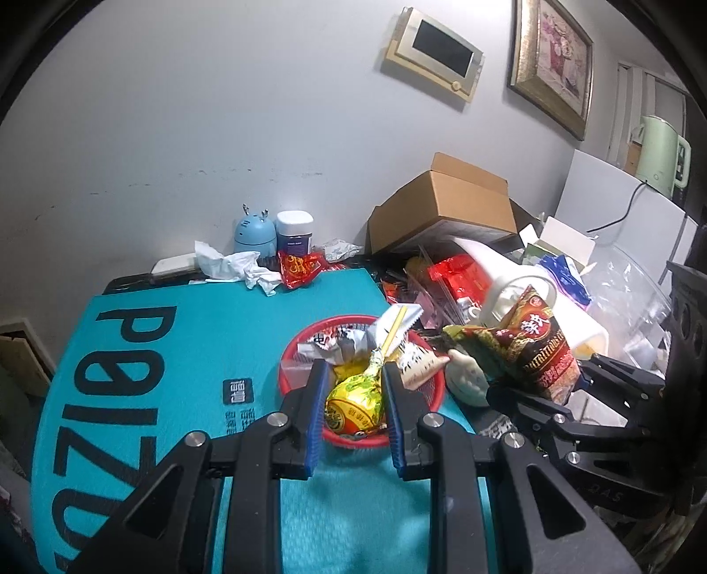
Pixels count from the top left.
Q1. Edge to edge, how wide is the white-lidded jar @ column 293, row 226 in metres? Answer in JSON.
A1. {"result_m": 0.067}

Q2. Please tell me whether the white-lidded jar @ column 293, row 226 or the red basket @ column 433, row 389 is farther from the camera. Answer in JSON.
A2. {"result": "white-lidded jar"}

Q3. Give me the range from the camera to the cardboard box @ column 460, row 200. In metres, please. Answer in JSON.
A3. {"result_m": 0.418}

